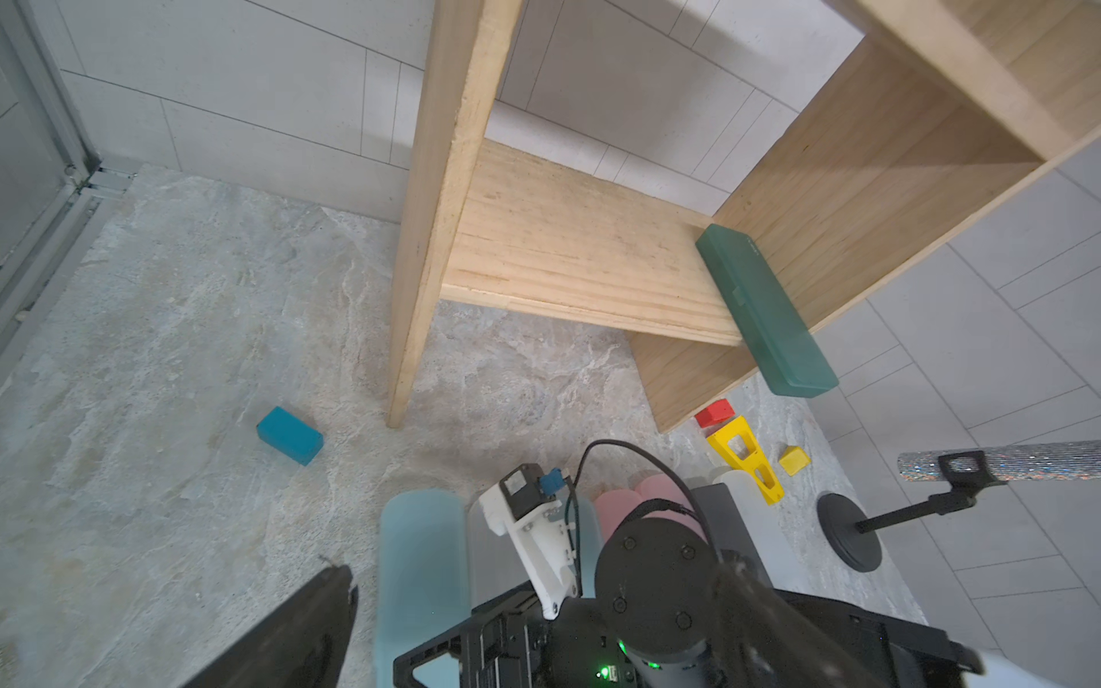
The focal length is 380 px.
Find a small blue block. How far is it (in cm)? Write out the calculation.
Position in the image: (280, 428)
Edges: (263, 418), (316, 453)
Apparent size = √((316 − 263)² + (453 − 418)²) = 64 px
Physical size ≈ 5.6 cm
Depth = focal length × physical size / apparent size = 380 × 5.6 / 64 = 33.2 cm
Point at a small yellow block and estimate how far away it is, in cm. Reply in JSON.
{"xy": [793, 462], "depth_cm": 63.2}
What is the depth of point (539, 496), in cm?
26.7
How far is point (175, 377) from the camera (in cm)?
35.5
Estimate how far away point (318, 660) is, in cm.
7.9
